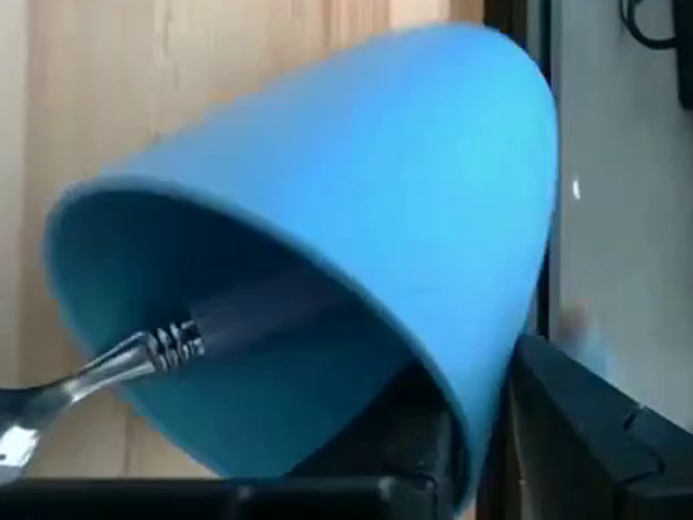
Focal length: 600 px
Q: What's the camera's distance to the spot at (306, 384)? [cm] Roughly is fine. Spell it out.
A: thirteen centimetres
Q: distance from camera to the spot at (599, 275)? [cm] Roughly is fine. Spell it out.
A: one hundred sixty-four centimetres
Q: Estimate the camera's range to the spot at (393, 109). [cm] Roughly is fine. Spell it out.
A: nine centimetres
Q: Estimate depth: the spot at (352, 325). [cm] Roughly is fine. Spell it out.
A: thirteen centimetres
Q: What is the depth value of the spot at (485, 137)? [cm] Roughly is fine. Spell it out.
A: ten centimetres
Q: How much distance separates the camera from the spot at (15, 166)? [cm] Roughly is fine. Spell it out.
A: thirteen centimetres
